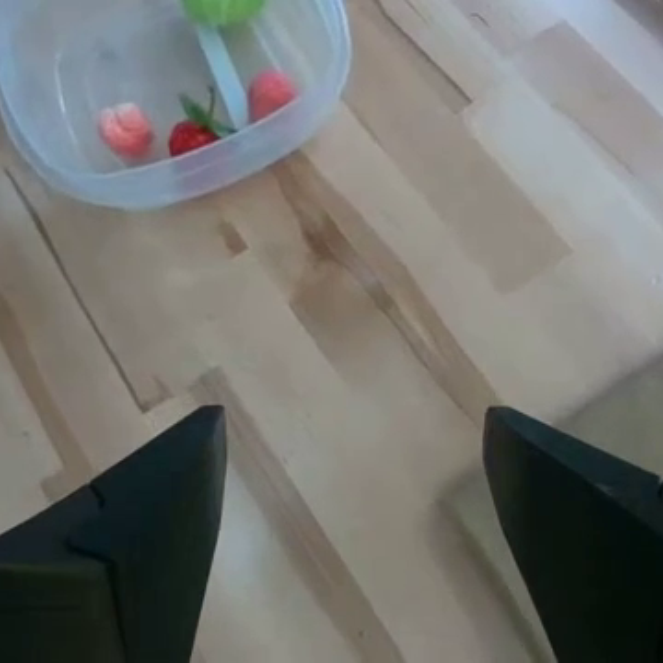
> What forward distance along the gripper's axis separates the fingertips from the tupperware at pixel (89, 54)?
29.2 cm.
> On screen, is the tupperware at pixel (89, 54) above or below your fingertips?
Above.
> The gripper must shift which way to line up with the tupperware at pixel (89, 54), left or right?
Left.
